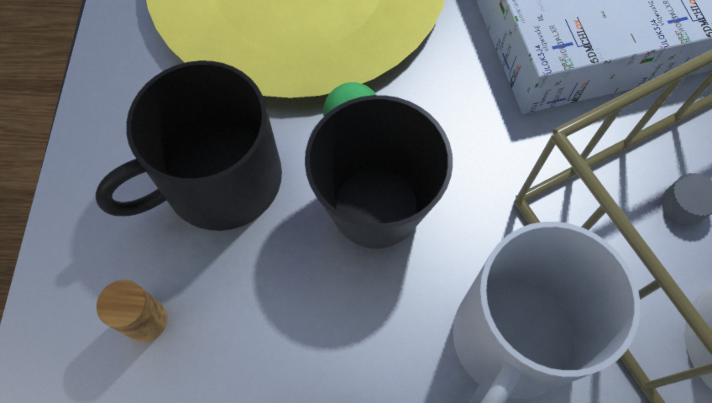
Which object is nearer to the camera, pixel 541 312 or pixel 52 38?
pixel 541 312

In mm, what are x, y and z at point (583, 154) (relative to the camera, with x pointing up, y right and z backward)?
(32, 155, -435)

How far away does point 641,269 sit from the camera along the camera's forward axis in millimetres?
441

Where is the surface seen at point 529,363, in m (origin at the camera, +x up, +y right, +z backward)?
(-0.079, 0.085, -0.313)

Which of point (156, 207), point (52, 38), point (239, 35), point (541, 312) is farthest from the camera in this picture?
point (52, 38)

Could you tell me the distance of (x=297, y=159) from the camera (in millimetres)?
475

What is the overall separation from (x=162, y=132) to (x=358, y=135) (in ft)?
0.45

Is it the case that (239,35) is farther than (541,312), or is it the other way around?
(239,35)

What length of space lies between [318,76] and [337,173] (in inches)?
3.41

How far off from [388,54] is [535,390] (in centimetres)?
26.6

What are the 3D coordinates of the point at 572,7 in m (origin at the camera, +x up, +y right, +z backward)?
(0.140, 0.156, -0.463)

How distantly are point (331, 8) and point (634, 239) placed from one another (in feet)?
1.00

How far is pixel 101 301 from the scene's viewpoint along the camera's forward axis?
0.39 meters

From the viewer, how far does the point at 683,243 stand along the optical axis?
0.45 metres

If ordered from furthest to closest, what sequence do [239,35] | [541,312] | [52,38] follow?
1. [52,38]
2. [239,35]
3. [541,312]

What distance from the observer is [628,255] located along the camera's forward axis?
0.45 metres

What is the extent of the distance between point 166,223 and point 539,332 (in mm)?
267

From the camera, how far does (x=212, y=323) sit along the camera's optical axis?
42.9 centimetres

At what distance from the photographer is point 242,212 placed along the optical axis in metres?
0.44

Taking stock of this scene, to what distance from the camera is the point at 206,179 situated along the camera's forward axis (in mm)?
379

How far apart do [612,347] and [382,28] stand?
29.7 cm

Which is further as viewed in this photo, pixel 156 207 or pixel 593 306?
pixel 156 207

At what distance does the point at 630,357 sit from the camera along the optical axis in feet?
1.34
